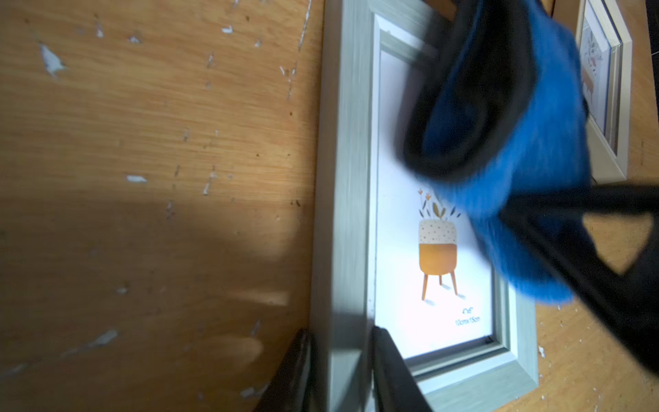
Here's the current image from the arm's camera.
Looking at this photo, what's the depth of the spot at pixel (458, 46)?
4.1 inches
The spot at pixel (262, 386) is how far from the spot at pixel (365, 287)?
2.1 inches
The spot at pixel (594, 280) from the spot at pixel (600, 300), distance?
0.3 inches
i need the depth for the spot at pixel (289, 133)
3.9 inches
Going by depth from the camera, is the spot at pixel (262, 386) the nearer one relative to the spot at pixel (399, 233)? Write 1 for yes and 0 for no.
1
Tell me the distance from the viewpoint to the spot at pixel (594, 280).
3.9 inches
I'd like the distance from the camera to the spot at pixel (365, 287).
3.5 inches
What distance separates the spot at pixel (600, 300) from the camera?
3.9 inches
